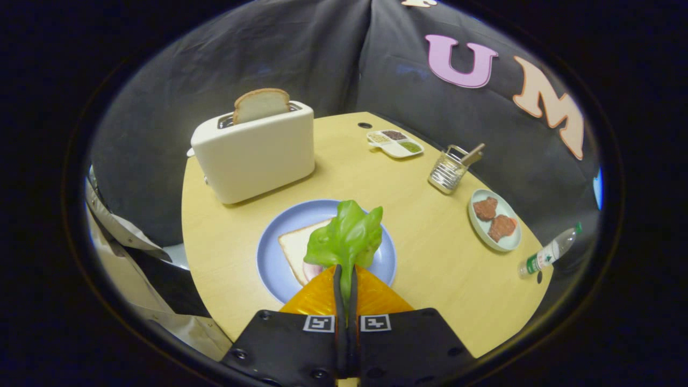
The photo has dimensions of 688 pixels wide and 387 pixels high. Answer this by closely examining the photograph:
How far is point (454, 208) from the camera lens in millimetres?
373

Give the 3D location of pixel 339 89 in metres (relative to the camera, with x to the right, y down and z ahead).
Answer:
(-0.046, -0.638, 0.717)

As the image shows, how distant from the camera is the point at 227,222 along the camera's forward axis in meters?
0.283

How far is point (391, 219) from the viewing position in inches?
13.14

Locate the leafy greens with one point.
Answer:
(346, 236)

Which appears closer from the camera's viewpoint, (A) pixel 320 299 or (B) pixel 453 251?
(A) pixel 320 299

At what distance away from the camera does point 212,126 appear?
0.206 m

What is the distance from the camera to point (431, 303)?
221mm

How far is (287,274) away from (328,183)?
234 millimetres

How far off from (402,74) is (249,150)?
70.6 centimetres

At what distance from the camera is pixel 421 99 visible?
558mm

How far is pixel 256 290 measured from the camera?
0.691 feet

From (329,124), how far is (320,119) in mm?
76

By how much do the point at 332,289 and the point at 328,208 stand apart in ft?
0.702

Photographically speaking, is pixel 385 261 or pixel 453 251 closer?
pixel 385 261

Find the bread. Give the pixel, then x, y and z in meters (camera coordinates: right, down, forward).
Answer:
(294, 248), at (-0.080, 0.082, 0.245)

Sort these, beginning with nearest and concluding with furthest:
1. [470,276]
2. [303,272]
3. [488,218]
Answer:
[303,272]
[470,276]
[488,218]

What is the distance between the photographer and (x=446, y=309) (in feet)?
0.688

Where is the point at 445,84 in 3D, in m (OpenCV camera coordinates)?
(0.359, -0.493, 0.436)
